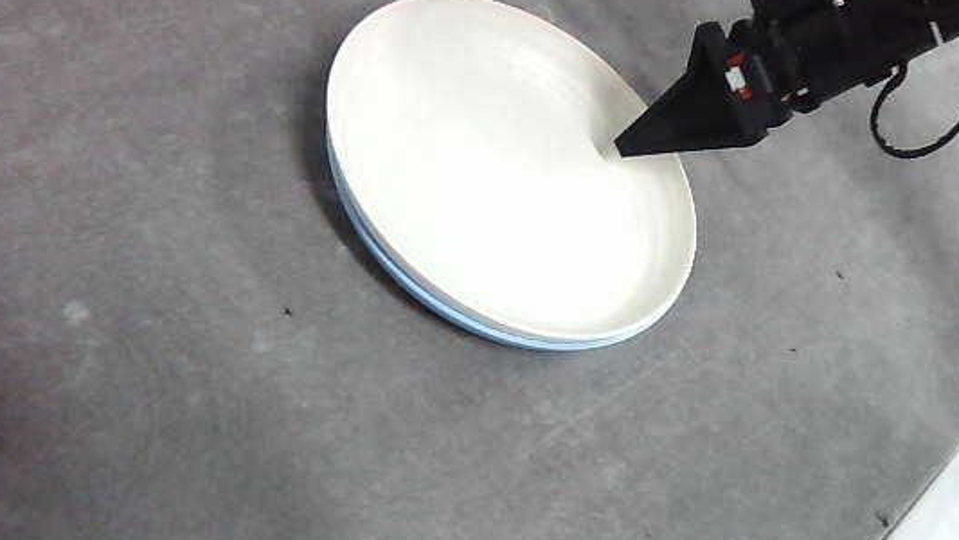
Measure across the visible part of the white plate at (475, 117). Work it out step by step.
True size ≈ 21.1 cm
Edge pixels: (361, 23), (656, 319)
Size in pixels = √((656 − 361)² + (319 − 23)²) = 418 px
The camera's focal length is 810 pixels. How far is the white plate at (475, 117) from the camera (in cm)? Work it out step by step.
Depth = focal length × true size / size in pixels = 810 × 21.1 / 418 = 40.9 cm
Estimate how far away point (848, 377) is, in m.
0.50
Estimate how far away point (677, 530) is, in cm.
39.7
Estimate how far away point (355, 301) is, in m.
0.38
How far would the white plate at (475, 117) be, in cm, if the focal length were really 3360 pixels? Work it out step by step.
Depth = focal length × true size / size in pixels = 3360 × 21.1 / 418 = 169.6 cm
